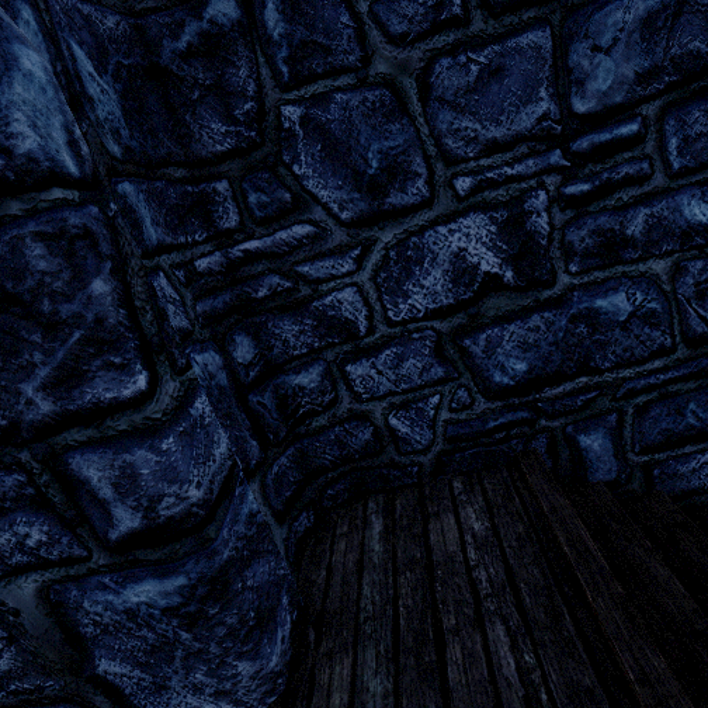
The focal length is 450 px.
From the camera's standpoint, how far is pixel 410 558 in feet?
8.03

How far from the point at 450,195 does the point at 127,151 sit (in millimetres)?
1722

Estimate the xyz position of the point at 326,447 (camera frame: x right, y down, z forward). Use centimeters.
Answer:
(-18, 63, 313)

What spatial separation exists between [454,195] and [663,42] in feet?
4.35

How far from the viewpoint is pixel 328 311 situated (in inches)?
113

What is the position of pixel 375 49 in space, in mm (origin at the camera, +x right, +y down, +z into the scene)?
(122, -1679, 2386)

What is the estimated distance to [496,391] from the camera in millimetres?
2958

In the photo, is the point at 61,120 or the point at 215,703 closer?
the point at 61,120

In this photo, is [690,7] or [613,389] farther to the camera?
[613,389]

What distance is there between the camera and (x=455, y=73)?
2390 millimetres

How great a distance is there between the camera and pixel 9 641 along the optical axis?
5.52 ft

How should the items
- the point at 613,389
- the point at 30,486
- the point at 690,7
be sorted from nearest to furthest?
the point at 30,486 < the point at 690,7 < the point at 613,389

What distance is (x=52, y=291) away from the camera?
4.20ft

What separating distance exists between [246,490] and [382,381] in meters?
1.32

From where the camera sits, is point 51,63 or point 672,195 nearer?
point 51,63

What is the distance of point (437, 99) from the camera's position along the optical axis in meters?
2.44

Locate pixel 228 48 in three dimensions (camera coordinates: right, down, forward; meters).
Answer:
(-0.70, -1.71, 2.44)

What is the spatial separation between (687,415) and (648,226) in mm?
1285

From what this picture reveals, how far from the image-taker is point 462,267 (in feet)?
8.93

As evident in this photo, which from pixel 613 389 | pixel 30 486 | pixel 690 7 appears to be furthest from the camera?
pixel 613 389

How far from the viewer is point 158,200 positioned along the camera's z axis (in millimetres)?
2327

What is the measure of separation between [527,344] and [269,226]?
1.79 m

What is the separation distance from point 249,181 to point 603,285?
7.34ft
